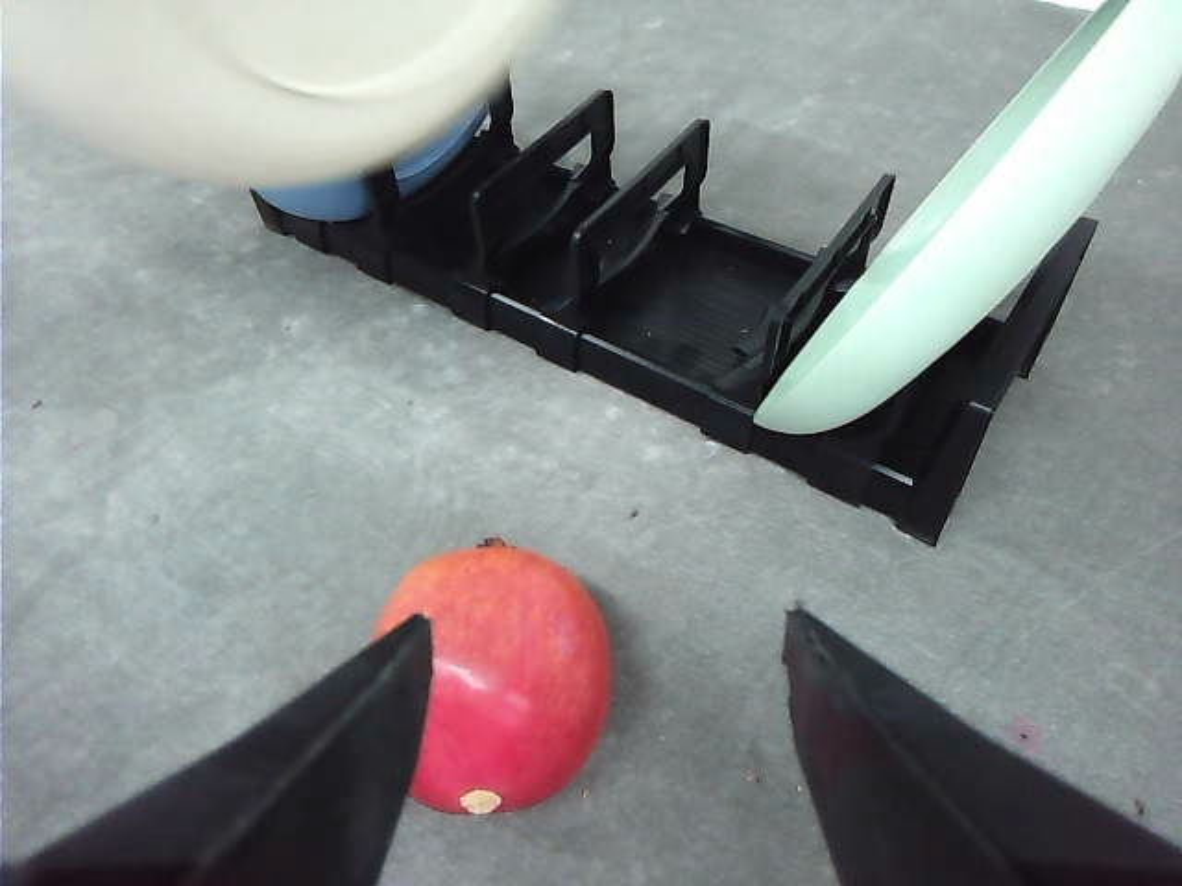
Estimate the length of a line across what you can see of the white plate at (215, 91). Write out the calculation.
True span ~ 15.0 cm
Edges: (19, 93), (488, 93)
Span in the image = 488 - 19 = 469 px
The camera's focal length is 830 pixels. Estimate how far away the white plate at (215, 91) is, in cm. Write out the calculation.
Distance from the camera = focal length * true span / span in the image = 830 * 15.0 / 469 = 26.5 cm
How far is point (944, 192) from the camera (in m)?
0.357
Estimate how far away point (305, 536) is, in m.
0.350
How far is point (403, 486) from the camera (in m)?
0.364
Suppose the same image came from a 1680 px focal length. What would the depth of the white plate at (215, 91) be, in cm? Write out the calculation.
Distance from the camera = focal length * true span / span in the image = 1680 * 15.0 / 469 = 53.7 cm
